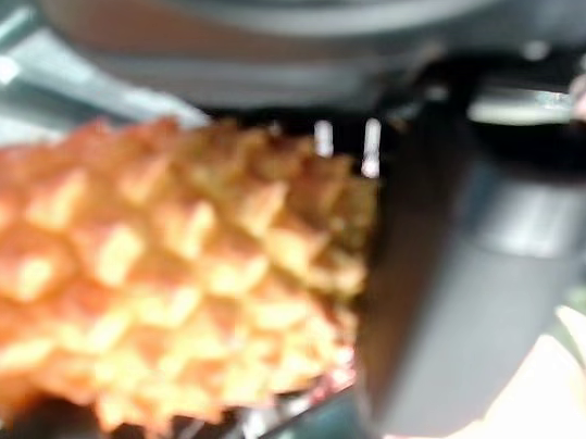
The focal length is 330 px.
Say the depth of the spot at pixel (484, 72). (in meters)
approximately 0.046 m
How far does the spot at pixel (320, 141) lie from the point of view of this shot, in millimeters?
approximately 95 mm
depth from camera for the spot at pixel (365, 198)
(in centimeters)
approximately 8.7 cm
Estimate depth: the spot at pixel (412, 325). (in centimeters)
approximately 5.9 cm
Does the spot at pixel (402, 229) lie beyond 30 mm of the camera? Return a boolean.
true
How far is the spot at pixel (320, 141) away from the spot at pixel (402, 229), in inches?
approximately 1.7 in
